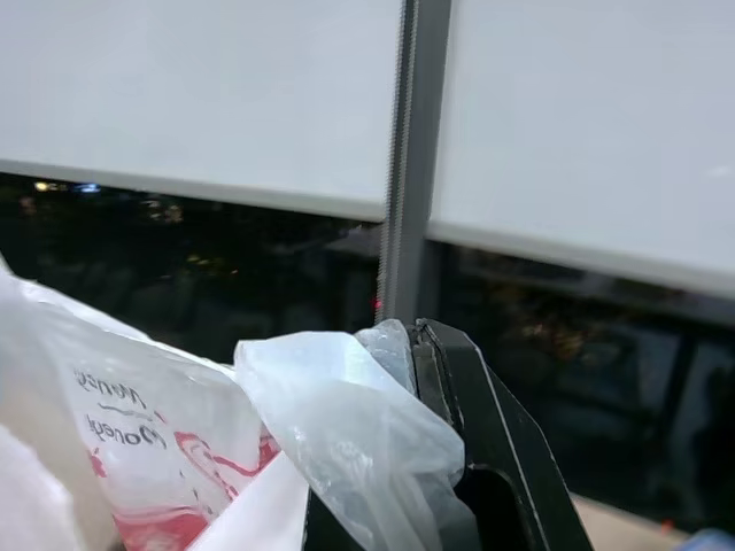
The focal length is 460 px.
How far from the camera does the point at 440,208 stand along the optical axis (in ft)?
2.37

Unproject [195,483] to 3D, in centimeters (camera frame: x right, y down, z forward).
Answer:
(-5.0, 6.2, 13.4)

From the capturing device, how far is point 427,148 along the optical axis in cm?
69.1

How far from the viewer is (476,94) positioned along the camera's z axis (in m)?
0.64

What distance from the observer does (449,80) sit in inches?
25.67

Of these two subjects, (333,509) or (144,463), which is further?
(144,463)

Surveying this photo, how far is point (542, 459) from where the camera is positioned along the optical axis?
0.211 feet

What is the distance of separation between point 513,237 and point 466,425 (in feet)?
2.15

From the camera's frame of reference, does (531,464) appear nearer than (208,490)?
Yes

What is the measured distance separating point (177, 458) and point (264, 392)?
8.6cm

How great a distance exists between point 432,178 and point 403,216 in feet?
0.24

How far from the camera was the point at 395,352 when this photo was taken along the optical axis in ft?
0.26

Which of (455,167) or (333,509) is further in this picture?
(455,167)

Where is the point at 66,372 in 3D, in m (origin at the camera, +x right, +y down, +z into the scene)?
(-0.094, 0.031, 0.142)

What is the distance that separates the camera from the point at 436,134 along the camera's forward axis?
68.6 centimetres

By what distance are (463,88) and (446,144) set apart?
81 mm

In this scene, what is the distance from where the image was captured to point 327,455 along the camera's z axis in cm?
6.3
